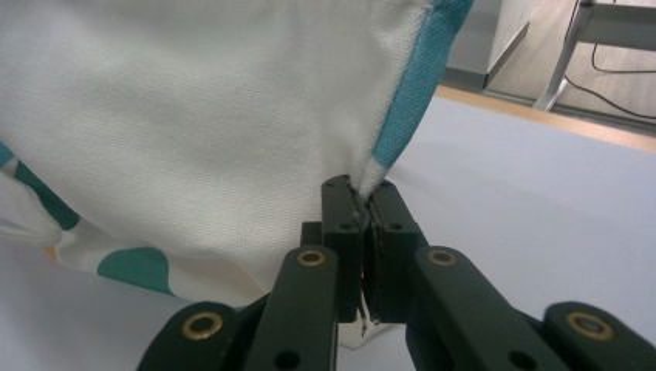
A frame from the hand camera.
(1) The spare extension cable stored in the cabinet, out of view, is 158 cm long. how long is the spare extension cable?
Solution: The spare extension cable is 158 cm long.
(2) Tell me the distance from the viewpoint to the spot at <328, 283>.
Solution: ~0.063 m.
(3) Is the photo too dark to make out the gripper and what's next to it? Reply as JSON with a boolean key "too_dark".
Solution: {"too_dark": false}
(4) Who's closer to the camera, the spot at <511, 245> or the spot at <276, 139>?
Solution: The spot at <276, 139>.
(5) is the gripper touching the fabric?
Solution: Yes, the fabric's edge is pinched between the gripper's fingertips.
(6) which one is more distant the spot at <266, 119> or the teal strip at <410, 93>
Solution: The spot at <266, 119>.
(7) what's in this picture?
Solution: A black two-fingered gripper is pinching the edge of a whitish fabric item with teal and green patches, over a pale tabletop with some floor and a grey metal frame in the background.
